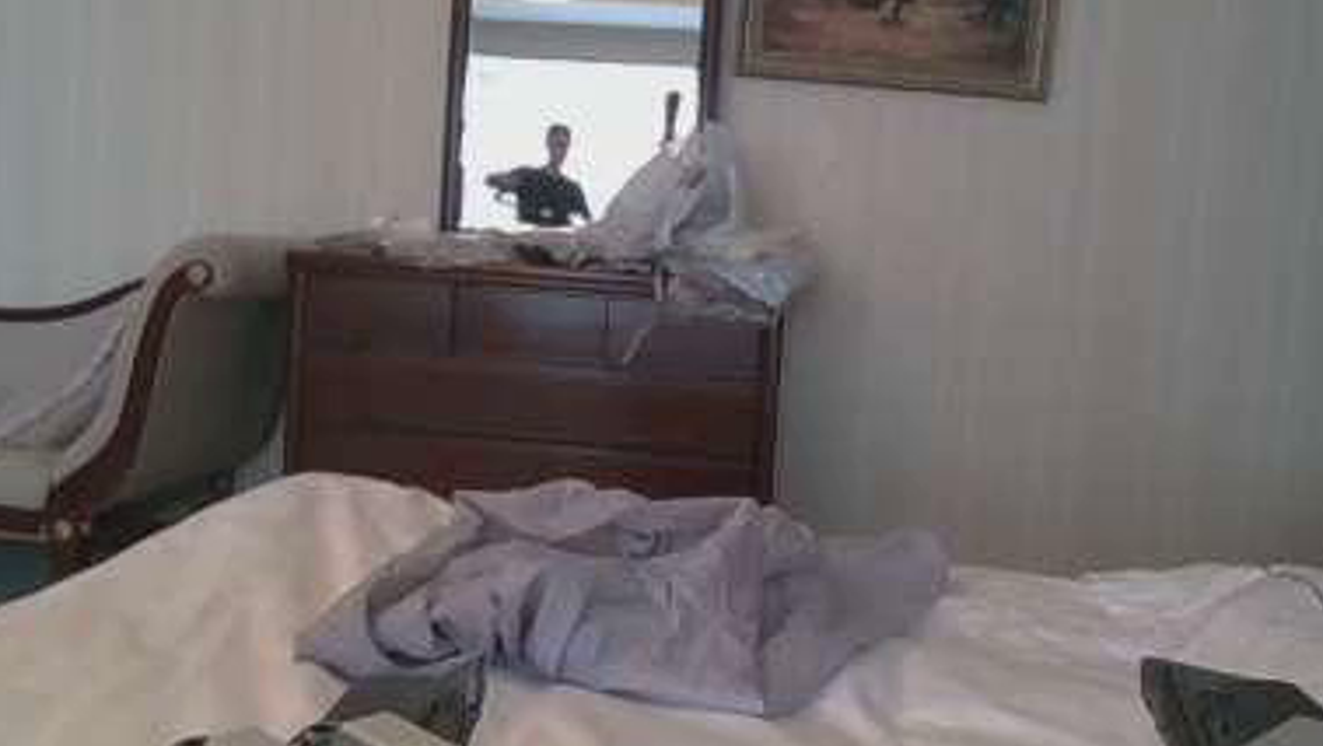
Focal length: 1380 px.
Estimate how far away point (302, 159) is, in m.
3.657
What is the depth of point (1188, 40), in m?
3.452
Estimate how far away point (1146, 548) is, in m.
3.577
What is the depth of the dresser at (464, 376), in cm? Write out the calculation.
Actual span ≈ 112.5 cm
Endpoints: (291, 364), (773, 399)
Span in the image = √((773 − 291)² + (399 − 364)²) = 483 px
Distance = focal length × actual span ÷ span in the image = 1380 × 112.5 ÷ 483 = 321.4 cm
